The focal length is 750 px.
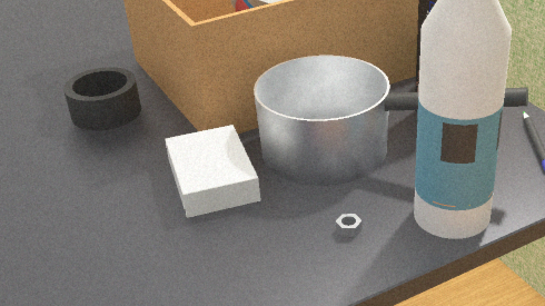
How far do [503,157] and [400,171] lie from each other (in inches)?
5.36

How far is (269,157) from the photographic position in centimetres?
95.3

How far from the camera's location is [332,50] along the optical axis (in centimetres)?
105.2

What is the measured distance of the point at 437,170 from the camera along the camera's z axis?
785 millimetres

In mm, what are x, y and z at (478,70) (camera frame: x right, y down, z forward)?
(197, -79, 710)

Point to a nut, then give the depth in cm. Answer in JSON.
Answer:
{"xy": [348, 225], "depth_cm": 86.0}

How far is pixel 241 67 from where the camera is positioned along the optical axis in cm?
99.7

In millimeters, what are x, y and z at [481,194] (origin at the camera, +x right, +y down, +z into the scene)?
(225, 44, 797)

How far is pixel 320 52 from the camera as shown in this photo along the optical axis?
1.045 meters

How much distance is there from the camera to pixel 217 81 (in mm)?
990

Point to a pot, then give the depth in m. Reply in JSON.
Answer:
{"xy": [330, 97], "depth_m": 1.044}

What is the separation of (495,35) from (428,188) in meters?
0.188

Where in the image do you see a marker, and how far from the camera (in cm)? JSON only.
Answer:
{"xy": [537, 144], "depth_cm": 94.9}

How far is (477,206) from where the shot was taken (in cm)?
80.5

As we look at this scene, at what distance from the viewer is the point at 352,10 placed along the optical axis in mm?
1036
